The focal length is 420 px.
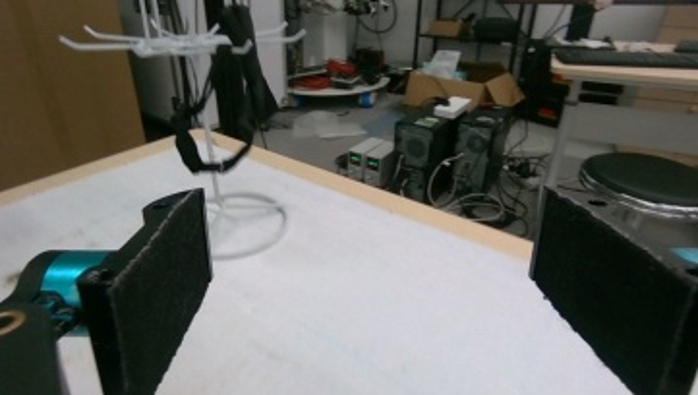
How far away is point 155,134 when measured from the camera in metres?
2.401

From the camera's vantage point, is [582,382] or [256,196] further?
[256,196]

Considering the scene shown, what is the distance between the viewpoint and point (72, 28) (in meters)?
1.666

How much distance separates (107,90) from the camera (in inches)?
72.89

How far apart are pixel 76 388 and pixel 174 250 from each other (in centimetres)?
29.8

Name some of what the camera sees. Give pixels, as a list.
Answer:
- rack [161,47]

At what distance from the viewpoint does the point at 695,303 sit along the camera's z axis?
0.208ft

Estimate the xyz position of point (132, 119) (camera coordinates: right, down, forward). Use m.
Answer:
(-1.055, -0.382, 1.982)

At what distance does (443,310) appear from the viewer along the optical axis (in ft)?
1.233

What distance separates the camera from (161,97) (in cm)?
230.1

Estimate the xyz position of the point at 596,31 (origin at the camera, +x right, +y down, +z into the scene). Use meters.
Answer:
(1.501, -1.007, 2.616)

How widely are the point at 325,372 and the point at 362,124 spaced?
2558 mm

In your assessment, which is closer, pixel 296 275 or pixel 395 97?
pixel 296 275

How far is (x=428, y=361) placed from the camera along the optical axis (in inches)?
12.89

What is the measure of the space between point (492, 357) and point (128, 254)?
325 mm

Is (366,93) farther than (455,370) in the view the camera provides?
Yes

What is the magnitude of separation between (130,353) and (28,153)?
210.7 cm

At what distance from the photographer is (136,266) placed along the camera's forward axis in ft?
0.216
